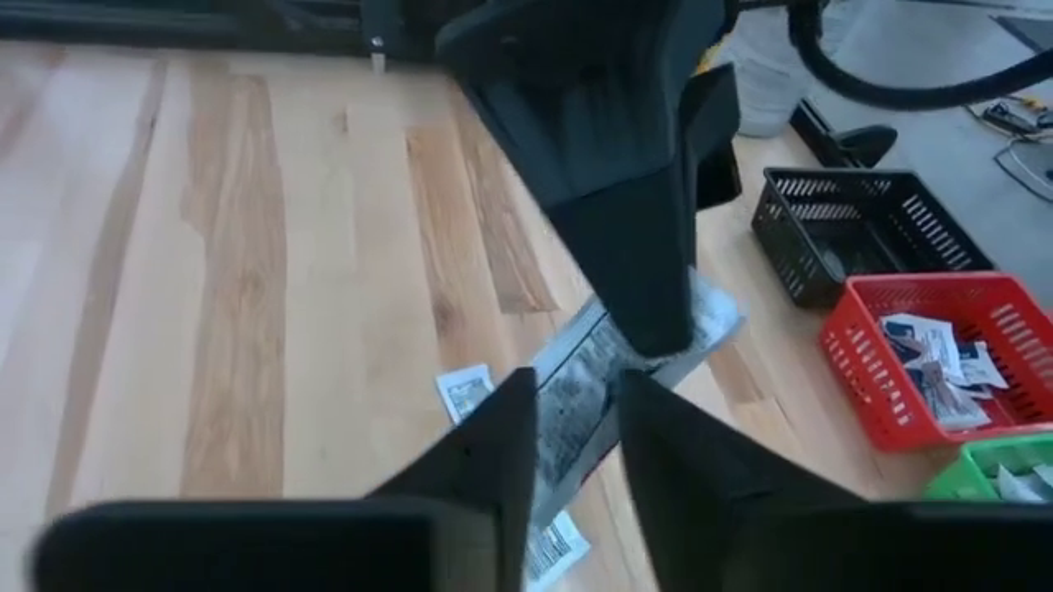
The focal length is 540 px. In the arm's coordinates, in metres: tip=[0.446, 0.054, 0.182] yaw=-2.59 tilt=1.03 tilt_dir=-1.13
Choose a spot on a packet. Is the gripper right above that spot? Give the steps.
Packet: at (576, 388)
Where the gripper would land: (579, 387)
Error right in the picture ≈ 0.000 m
Error up in the picture ≈ 0.000 m
Picture right, in the arm's axes = (cos(yaw), sin(yaw)) = (cos(-2.59), sin(-2.59)) = (-0.852, -0.524)
Picture up, in the arm's axes = (-sin(yaw), cos(yaw)) = (0.524, -0.852)
Move = error right · picture right + error up · picture up = 0.000 · (-0.852, -0.524) + 0.000 · (0.524, -0.852) = (0.000, 0.000) m
New position = tip + move = (0.446, 0.054) + (0.000, 0.000) = (0.446, 0.054) m
Length of the move = √(0.000² + 0.000²) = 0.000 m
Lined up (within 0.02 m)? 0.000 < 0.02, so yes
